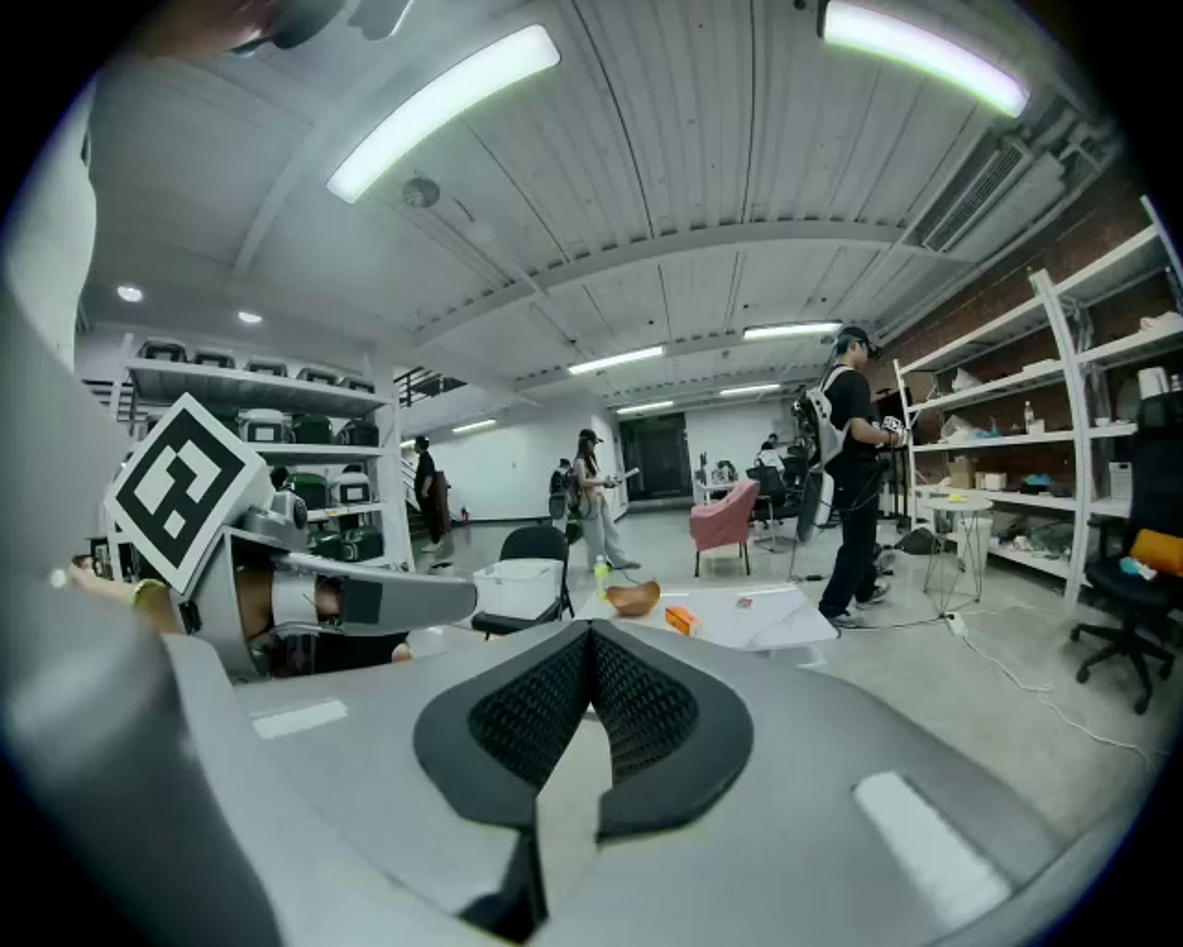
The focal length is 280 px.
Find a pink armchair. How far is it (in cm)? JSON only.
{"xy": [716, 524], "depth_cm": 242.2}
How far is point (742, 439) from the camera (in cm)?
515.2
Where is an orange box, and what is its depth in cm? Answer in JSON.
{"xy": [679, 620], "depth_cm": 87.2}
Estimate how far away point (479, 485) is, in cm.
547.6
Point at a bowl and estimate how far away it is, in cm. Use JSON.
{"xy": [642, 603], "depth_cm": 103.5}
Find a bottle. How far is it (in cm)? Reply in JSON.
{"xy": [601, 570], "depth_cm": 127.2}
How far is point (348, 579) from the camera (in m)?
0.094
